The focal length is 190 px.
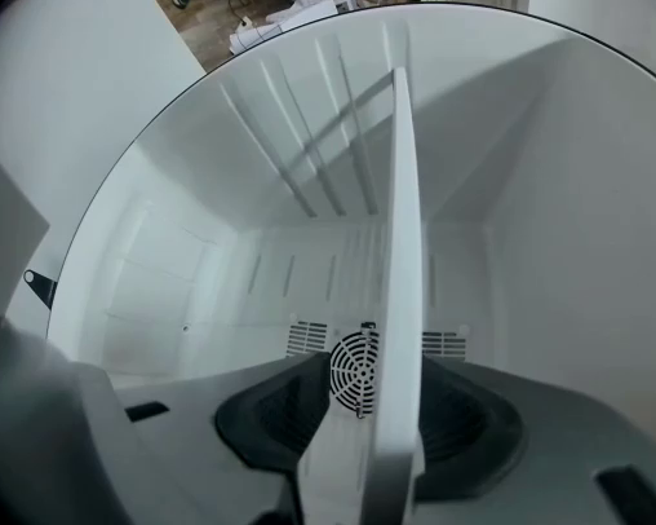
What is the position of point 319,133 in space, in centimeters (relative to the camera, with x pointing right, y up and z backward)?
(-1.0, 10.7, -14.8)

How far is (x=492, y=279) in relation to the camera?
158 mm

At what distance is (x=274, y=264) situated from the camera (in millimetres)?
259

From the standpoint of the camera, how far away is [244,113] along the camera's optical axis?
0.15 m

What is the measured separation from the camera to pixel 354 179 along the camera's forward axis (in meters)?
0.18

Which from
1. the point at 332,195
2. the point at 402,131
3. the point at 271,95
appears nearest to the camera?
the point at 402,131

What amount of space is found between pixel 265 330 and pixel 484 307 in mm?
242

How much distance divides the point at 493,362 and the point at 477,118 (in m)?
0.21

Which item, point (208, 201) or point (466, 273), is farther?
point (208, 201)

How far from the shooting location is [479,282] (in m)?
0.16

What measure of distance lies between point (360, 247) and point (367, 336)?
0.10m

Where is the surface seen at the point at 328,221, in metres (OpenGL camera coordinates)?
(0.000, 0.052, -0.247)

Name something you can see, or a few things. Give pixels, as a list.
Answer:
- white shelf (394, 260)

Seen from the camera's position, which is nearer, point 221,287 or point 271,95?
point 271,95

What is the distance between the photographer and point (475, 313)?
15.6cm

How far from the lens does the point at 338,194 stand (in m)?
0.20

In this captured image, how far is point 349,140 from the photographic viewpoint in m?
0.15

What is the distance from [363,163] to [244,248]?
172mm
